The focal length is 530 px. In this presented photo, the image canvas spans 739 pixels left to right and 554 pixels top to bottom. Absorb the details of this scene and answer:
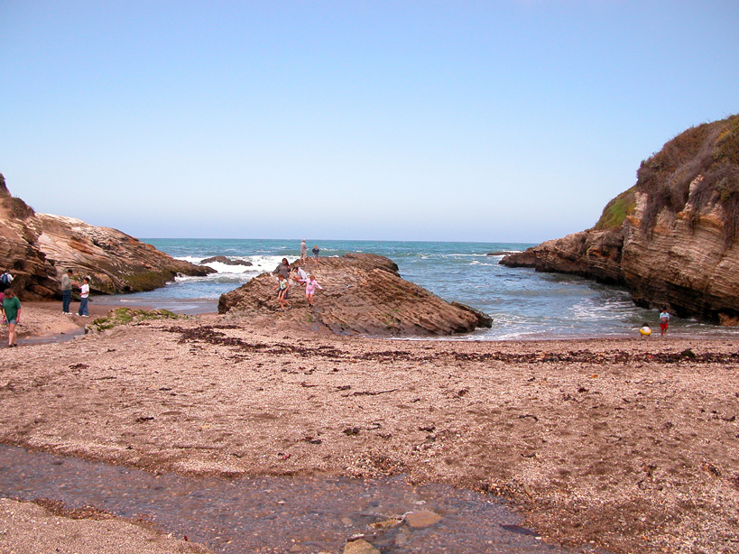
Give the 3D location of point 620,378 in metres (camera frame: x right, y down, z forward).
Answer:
(4.27, 1.73, 8.95)

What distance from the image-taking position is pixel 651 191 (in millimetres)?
21594

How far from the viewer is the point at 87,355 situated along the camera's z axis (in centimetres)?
1048

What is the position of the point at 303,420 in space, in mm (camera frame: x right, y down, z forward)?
(-834, 1821, 6656)

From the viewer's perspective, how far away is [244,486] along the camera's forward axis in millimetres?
5016

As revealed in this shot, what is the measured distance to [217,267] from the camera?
170 feet

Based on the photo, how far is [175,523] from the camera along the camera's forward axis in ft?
14.0

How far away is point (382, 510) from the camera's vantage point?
459 cm

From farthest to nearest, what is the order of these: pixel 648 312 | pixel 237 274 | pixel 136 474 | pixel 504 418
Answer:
pixel 237 274 → pixel 648 312 → pixel 504 418 → pixel 136 474

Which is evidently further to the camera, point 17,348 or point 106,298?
point 106,298

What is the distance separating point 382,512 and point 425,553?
26.7 inches

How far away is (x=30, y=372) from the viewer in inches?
352

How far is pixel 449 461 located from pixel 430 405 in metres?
1.75

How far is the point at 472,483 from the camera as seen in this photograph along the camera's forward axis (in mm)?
5109

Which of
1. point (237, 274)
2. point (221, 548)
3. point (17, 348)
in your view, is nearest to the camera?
point (221, 548)

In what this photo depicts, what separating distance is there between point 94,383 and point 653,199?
821 inches

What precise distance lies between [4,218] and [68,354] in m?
16.0

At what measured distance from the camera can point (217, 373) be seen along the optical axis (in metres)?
9.21

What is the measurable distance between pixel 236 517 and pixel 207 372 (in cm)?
520

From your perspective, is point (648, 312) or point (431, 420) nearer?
point (431, 420)

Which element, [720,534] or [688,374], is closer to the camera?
[720,534]

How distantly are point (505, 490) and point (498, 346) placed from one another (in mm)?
9586

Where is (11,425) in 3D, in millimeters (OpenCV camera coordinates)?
(-4376, 1813, 6426)
